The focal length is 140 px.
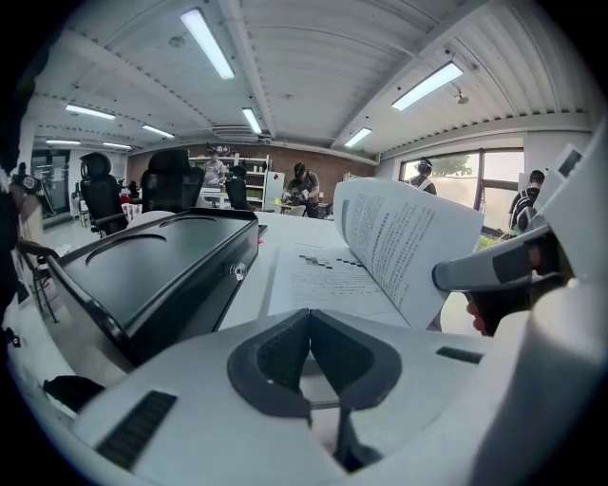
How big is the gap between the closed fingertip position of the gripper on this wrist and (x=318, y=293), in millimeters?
58

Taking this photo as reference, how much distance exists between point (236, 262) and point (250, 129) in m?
4.736

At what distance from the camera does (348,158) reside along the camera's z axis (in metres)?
4.397

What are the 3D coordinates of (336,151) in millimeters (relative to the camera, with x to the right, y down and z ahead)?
(972, -2854, 4151)

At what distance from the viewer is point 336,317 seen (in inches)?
3.37

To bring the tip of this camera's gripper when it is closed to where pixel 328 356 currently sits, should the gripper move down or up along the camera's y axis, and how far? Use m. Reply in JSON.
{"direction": "down", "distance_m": 0.023}

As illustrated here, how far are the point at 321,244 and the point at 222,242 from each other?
0.263 metres

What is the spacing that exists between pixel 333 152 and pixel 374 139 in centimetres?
133.2

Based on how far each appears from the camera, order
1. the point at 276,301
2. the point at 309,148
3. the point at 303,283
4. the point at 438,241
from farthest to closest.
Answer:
the point at 309,148
the point at 303,283
the point at 276,301
the point at 438,241

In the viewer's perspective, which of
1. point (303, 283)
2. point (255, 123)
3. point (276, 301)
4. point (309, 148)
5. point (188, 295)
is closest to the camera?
point (188, 295)

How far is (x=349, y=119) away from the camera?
2555 mm

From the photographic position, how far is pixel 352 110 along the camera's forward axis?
2280 mm

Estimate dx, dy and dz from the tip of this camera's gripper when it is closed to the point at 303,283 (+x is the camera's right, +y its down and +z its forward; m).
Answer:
(-0.012, 0.004, 0.074)

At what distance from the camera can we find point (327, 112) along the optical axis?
99.04 inches

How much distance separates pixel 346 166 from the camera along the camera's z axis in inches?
175.60

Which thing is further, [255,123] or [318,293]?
[255,123]

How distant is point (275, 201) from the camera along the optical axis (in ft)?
6.888

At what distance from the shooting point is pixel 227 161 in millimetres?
3642

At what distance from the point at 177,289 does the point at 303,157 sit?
4954 millimetres

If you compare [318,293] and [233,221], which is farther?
[233,221]

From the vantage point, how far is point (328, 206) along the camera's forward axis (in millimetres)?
4223

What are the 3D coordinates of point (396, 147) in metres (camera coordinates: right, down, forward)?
(2.713, -2.784, 3.467)

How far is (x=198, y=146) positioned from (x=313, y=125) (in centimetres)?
369.8

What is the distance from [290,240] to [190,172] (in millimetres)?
932

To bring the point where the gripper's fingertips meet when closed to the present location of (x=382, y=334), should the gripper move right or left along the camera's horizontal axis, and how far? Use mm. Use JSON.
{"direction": "right", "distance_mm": 31}

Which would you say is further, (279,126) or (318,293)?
(279,126)

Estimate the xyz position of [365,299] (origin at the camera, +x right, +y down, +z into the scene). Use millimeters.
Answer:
(72, 74, 162)
